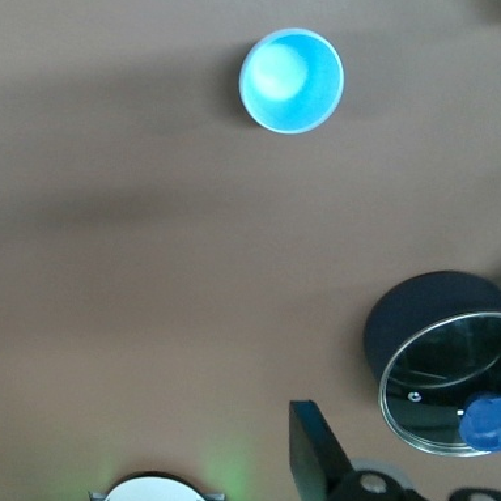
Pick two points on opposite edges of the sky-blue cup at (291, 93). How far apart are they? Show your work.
Physical size ~ 8.4 cm
Edge pixels: (291, 29), (291, 134)
Size in pixels = 134 - 29 = 105 px
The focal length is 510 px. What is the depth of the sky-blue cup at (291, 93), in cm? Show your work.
Distance = focal length * physical size / size in pixels = 510 * 8.4 / 105 = 40.8 cm
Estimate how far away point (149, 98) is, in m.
0.467
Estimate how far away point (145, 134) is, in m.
0.481
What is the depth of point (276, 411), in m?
0.607
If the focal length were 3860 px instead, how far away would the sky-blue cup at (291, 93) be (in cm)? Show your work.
Distance = focal length * physical size / size in pixels = 3860 * 8.4 / 105 = 308.8 cm
